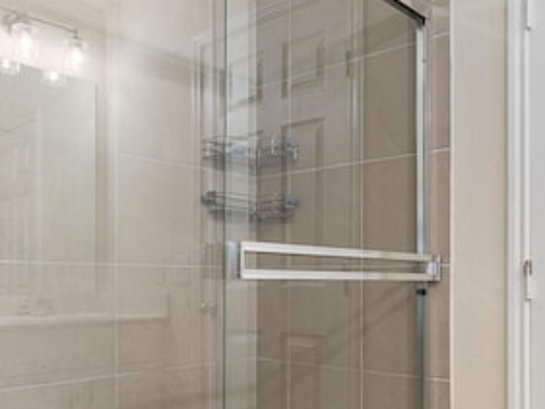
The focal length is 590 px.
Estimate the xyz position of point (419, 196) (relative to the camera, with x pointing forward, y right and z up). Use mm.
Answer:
(1859, 473, 25)

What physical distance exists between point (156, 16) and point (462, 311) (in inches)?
52.3

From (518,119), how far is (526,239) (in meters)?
0.34

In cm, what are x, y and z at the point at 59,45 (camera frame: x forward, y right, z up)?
(197, -60, 45)

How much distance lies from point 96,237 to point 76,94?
0.43m

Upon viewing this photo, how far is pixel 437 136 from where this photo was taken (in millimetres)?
1854

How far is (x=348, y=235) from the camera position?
171 cm

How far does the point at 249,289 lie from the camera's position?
1.48 metres

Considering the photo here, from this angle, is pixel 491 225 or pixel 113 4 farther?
pixel 113 4

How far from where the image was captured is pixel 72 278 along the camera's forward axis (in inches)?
75.9

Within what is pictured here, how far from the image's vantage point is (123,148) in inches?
79.9

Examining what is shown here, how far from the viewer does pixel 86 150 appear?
78.4 inches

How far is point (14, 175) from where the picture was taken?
187 centimetres

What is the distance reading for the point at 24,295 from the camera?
1.87 m

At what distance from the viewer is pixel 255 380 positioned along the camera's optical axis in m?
1.57

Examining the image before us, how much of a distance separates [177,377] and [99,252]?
1.52 feet

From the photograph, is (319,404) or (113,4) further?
(113,4)

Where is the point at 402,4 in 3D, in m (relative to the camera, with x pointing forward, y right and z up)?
(1.90, 0.42, 0.62)

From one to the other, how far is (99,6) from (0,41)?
306mm

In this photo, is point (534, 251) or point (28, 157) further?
point (28, 157)

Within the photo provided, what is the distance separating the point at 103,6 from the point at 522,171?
4.46ft
